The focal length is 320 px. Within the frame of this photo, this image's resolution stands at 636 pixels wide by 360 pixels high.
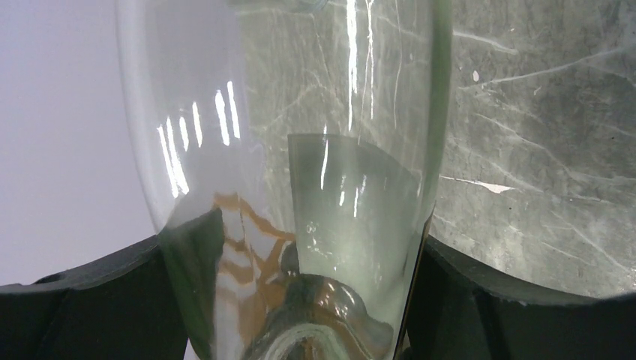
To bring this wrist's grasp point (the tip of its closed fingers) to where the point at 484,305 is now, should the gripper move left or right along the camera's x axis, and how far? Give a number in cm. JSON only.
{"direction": "right", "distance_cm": 4.1}

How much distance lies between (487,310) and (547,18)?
217mm

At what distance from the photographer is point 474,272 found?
0.272 feet

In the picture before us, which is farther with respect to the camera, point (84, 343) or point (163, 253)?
point (163, 253)

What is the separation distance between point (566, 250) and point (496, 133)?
0.094 metres

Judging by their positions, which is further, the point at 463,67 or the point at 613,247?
the point at 463,67

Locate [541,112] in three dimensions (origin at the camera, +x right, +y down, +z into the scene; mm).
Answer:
(150, -46, 214)

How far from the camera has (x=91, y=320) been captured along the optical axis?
67 mm

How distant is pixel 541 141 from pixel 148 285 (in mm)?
244

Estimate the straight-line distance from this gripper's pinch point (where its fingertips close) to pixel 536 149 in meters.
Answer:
0.178

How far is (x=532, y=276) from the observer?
241 mm

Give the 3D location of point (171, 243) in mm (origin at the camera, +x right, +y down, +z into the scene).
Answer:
(-47, 20, 104)

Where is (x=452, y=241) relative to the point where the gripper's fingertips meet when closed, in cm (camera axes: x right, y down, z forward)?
(13.1, 3.8, 14.8)

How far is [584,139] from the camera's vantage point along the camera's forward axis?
0.197 m

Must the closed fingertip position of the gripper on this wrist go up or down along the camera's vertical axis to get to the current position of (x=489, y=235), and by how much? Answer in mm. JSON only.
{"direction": "down", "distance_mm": 26}

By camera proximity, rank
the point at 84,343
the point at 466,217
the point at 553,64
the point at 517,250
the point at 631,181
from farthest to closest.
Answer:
the point at 466,217, the point at 517,250, the point at 553,64, the point at 631,181, the point at 84,343

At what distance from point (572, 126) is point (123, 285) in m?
0.249

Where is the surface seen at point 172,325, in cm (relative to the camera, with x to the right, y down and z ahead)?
(-4.7, 4.6, 10.4)

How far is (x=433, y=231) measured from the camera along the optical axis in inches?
12.39

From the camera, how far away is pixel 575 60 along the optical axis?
193mm

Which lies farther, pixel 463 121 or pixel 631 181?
pixel 463 121

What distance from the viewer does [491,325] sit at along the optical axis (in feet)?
0.211

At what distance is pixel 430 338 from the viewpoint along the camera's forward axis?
99 mm

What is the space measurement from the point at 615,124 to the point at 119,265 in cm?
25.0

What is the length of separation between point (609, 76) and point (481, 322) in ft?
0.640

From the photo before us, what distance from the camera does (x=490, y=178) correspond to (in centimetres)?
25.4

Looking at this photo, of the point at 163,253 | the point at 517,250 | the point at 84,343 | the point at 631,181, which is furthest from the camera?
the point at 517,250
